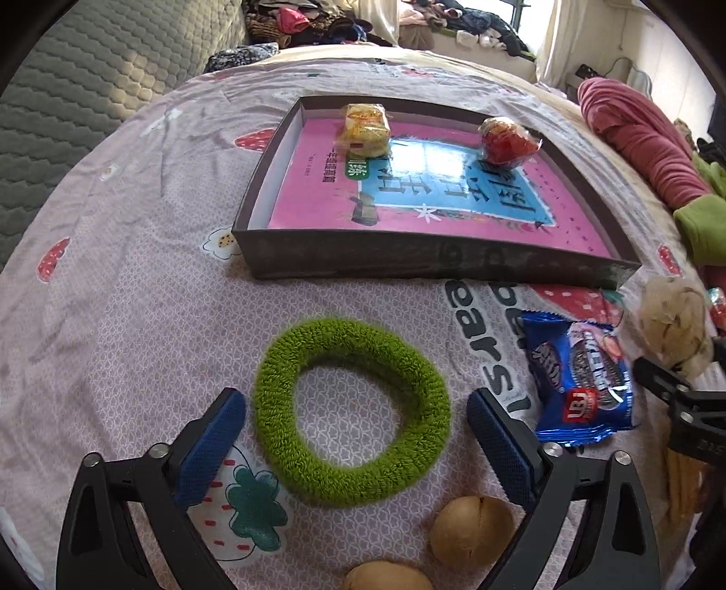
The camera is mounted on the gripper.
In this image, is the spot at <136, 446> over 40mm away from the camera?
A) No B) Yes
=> B
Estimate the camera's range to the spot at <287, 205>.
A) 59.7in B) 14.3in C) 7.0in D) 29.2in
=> C
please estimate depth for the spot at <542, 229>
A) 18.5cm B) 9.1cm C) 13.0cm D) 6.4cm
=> A
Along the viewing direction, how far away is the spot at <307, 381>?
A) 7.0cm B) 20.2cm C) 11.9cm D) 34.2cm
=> C
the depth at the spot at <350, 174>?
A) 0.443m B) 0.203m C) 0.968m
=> B
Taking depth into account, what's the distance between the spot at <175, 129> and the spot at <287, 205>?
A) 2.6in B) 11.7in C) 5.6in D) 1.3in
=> B
